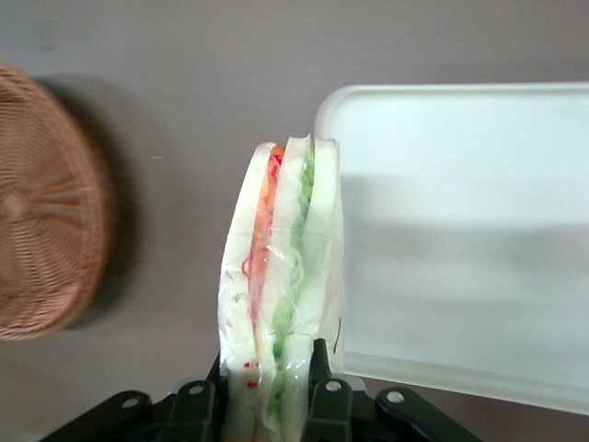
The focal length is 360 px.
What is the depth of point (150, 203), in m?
0.376
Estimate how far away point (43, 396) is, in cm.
47.7
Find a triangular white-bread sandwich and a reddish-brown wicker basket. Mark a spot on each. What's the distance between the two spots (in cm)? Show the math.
Triangular white-bread sandwich: pixel (289, 271), depth ~ 13.8 cm
Reddish-brown wicker basket: pixel (56, 226), depth ~ 39.4 cm
Offset across the image ~ 26.5 cm
Depth offset = 39.4 - 13.8 = 25.6 cm
Straight-line distance = sqrt(offset across the image**2 + depth offset**2) = sqrt(26.5**2 + 25.6**2) = 36.8 cm
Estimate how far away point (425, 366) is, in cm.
33.3
